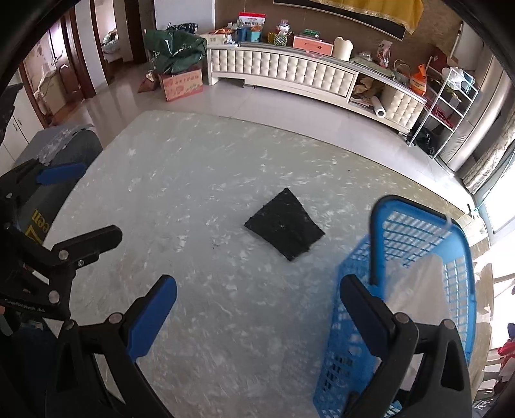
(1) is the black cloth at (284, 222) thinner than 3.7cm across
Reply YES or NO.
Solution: NO
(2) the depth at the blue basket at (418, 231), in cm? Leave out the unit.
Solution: 18.3
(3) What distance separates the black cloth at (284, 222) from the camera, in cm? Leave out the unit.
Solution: 27.3
